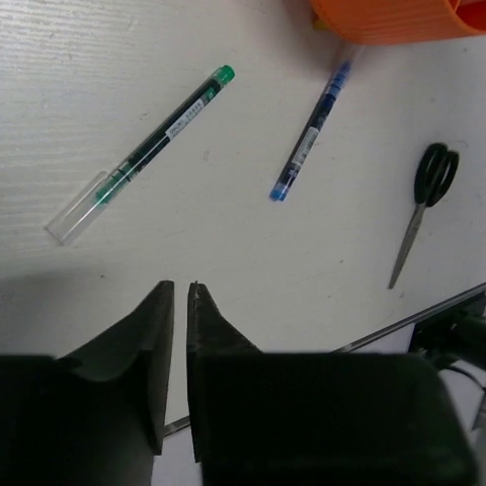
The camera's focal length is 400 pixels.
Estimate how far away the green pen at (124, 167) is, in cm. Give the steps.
Physical size ≈ 14.0 cm
Edge pixels: (55, 237), (227, 65)
Apparent size = √((227 − 55)² + (237 − 65)²) = 243 px
Distance from the camera = focal length × physical size / apparent size = 400 × 14.0 / 243 = 23.0 cm
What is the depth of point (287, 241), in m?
0.318
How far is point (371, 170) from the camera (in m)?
0.353
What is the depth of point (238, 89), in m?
0.250
